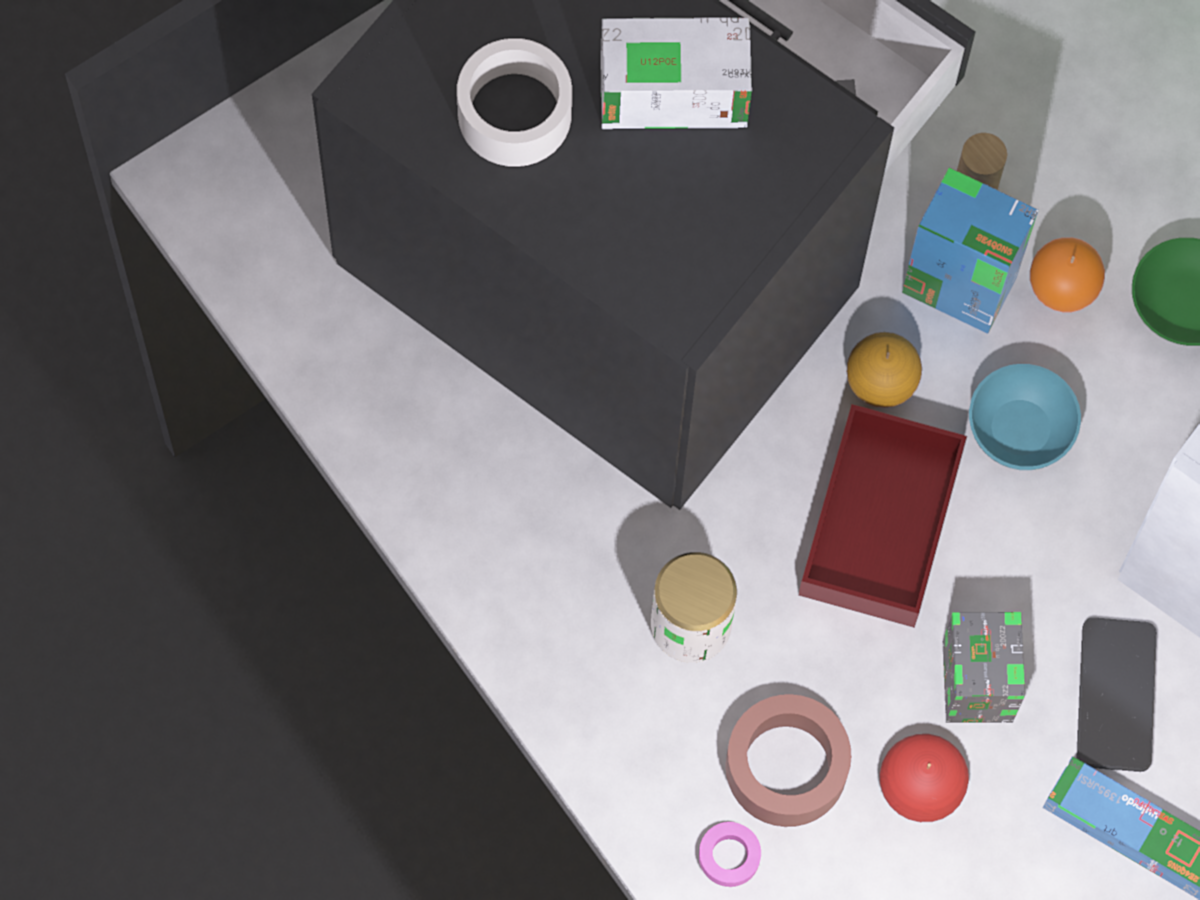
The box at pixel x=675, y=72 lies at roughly 3.23 m from the camera.
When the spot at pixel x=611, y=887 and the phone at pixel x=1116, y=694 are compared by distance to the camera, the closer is the phone at pixel x=1116, y=694.
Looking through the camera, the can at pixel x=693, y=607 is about 3.43 m away.
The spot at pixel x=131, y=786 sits 4.32 m from the camera.
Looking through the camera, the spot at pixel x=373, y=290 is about 3.64 m away.
